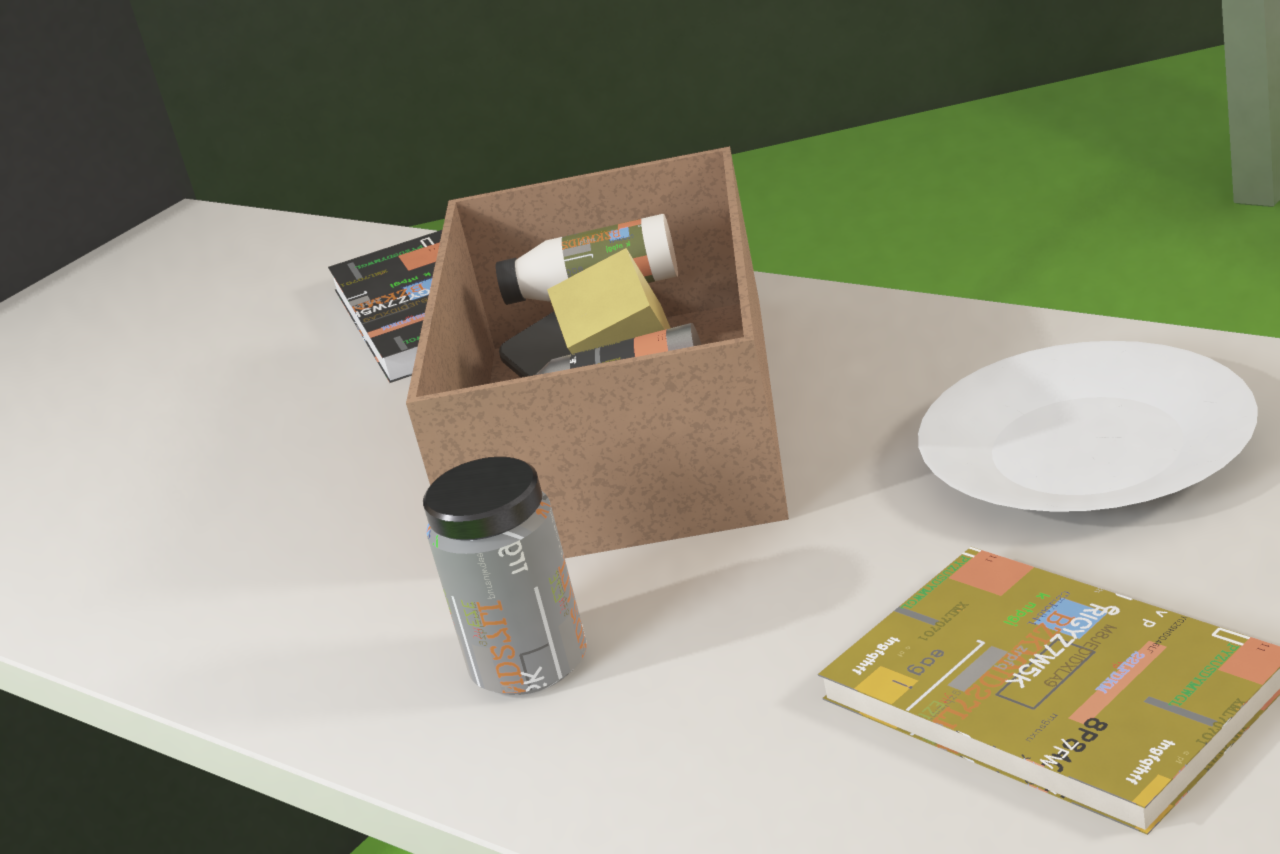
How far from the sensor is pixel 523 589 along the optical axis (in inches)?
39.75

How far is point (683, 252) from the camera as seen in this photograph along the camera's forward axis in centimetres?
138.2

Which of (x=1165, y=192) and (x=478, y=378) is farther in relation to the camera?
(x=1165, y=192)

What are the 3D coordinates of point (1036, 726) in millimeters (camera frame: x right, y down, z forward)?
(186, 140, 914)

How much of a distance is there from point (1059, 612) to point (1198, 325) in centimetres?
193.4

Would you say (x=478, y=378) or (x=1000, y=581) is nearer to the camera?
(x=1000, y=581)

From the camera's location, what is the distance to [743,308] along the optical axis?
112.4cm

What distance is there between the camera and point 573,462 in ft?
3.69

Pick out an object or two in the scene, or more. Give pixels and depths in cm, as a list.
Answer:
- bottle [585, 253]: 129.4 cm
- jar [504, 575]: 100.3 cm

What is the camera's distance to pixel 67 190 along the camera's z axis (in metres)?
1.75

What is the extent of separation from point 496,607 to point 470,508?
5.6cm

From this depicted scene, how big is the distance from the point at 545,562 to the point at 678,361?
0.15 meters

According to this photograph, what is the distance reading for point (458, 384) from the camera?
1249 millimetres

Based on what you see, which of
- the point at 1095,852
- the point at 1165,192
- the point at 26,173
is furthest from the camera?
the point at 1165,192

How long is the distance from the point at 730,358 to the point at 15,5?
888 millimetres

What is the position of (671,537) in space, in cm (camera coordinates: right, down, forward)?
(1.9, 6.5, 115.0)

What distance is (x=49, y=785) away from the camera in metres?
1.83

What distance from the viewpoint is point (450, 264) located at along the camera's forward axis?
1298 millimetres
